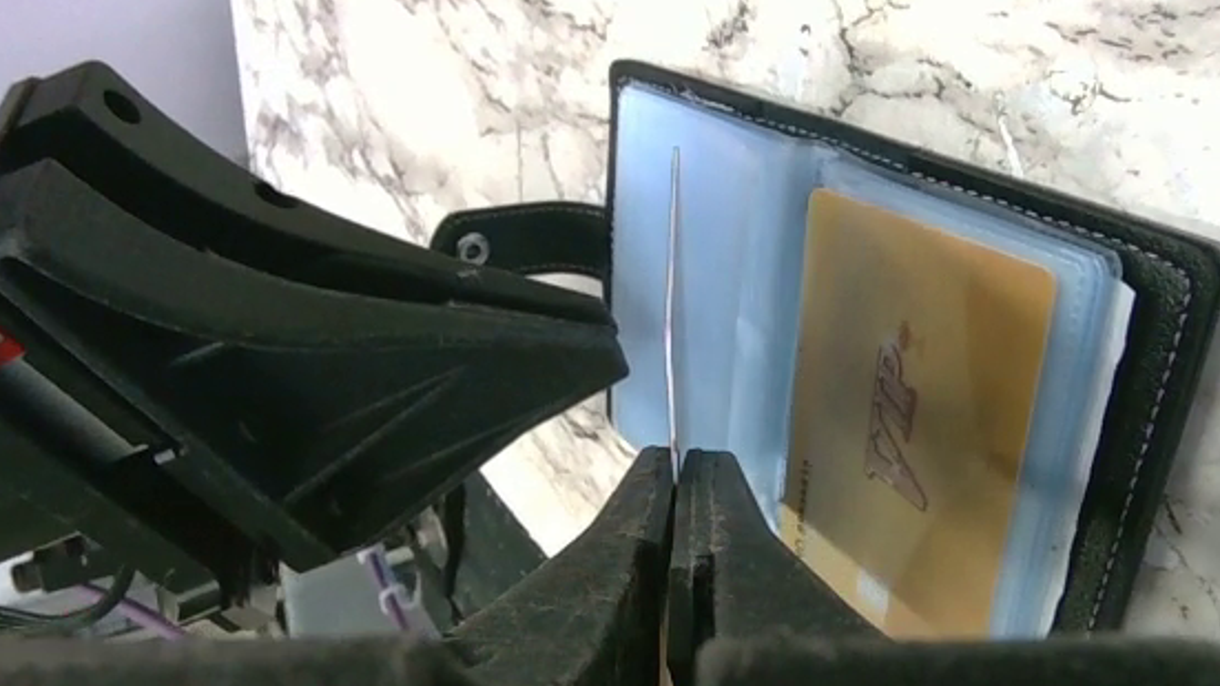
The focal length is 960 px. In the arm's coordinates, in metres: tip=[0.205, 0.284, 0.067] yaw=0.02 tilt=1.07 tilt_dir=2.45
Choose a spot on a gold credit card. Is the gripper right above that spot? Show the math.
Gold credit card: pixel (922, 304)
Where the gripper would land: (884, 412)
Error right in the image ≈ 0.008 m
Error up in the image ≈ 0.022 m
Image right, in the arm's axes = (cos(yaw), sin(yaw)) = (cos(0.02), sin(0.02)) = (1.000, 0.020)
Image up, in the arm's axes = (-sin(yaw), cos(yaw)) = (-0.020, 1.000)
Move = error right × image right + error up × image up = 0.008 × (1.000, 0.020) + 0.022 × (-0.020, 1.000) = (0.008, 0.022) m
New position = tip + move = (0.205, 0.284) + (0.008, 0.022) = (0.213, 0.306) m
Length of the move = √(0.008² + 0.022²) = 0.023 m
Lined up (within 0.02 m)? 0.023 ≥ 0.02, so no
